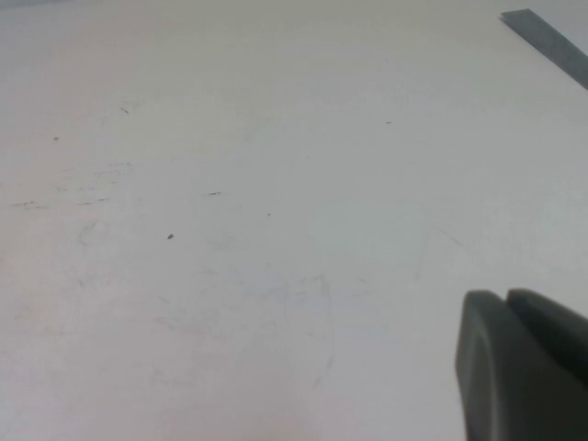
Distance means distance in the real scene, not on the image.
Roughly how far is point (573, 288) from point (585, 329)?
232 mm

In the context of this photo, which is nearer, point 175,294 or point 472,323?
point 472,323

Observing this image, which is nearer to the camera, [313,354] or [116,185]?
[313,354]

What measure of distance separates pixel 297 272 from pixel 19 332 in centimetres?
15.6

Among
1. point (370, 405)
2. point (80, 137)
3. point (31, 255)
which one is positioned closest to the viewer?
point (370, 405)

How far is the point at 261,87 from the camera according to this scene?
49.3cm

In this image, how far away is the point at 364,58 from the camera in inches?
20.63

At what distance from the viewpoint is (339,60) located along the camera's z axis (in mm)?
524

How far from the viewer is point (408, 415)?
255 millimetres

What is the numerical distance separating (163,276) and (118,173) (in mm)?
118

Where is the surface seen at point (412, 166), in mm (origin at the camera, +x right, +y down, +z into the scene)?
(84, -46, 393)

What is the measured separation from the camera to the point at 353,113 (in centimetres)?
45.1

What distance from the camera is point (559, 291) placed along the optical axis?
0.30 metres

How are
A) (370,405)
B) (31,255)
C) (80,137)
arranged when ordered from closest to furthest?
(370,405) → (31,255) → (80,137)

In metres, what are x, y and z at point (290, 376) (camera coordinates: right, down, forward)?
(-0.001, 0.071, 0.275)

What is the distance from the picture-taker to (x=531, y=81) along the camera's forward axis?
1.536 ft

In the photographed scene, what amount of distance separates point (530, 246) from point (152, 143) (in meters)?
0.28

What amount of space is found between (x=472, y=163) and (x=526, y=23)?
248 millimetres

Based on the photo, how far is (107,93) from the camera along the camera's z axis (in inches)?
19.91

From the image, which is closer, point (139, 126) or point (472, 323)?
point (472, 323)

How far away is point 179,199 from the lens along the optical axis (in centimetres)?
38.2

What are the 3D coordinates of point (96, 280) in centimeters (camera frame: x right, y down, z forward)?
(-11.6, 2.9, 33.2)

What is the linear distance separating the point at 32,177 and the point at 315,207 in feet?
0.70
